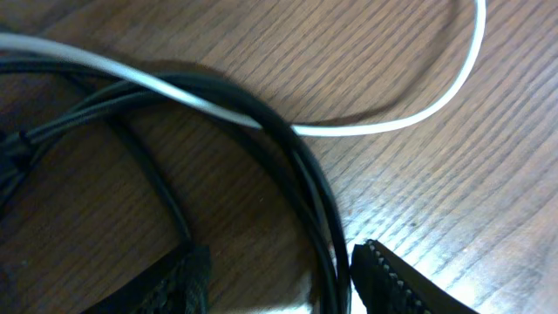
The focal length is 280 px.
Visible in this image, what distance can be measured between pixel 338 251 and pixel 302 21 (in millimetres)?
87

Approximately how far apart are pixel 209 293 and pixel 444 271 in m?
0.094

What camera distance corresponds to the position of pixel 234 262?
104mm

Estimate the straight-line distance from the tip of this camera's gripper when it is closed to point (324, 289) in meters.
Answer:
0.025

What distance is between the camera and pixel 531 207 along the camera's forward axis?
0.120 metres

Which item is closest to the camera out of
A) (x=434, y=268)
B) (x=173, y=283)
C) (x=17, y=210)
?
(x=173, y=283)

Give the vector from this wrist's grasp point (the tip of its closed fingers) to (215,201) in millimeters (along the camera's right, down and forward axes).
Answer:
(-23, -18, 8)

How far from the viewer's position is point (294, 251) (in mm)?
107

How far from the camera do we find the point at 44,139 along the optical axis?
9.4 centimetres

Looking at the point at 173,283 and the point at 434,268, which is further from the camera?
the point at 434,268

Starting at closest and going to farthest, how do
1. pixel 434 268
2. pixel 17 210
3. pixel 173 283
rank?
pixel 173 283
pixel 17 210
pixel 434 268

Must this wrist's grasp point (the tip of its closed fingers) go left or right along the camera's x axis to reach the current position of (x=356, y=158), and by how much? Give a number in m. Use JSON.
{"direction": "right", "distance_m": 0.030}

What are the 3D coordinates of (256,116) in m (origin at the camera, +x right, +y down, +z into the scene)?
(-0.009, -0.014, 0.100)

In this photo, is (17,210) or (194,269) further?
(17,210)

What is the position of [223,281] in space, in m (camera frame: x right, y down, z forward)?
(-0.021, 0.046, 0.104)

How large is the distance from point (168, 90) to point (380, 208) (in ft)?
0.292

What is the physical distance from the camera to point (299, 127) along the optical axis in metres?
0.105

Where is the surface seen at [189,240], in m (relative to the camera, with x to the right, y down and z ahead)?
(-0.032, 0.029, 0.100)

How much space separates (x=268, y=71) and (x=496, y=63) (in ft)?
0.313

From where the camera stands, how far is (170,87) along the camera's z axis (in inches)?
3.70

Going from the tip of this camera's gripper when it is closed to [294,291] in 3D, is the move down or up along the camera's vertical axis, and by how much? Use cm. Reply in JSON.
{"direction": "down", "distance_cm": 1.7}

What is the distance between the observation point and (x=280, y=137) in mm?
102

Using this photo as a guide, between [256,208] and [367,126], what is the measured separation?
0.172ft

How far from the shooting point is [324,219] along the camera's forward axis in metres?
0.106

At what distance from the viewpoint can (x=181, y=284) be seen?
0.211 ft

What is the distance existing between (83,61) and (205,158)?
5.2 centimetres
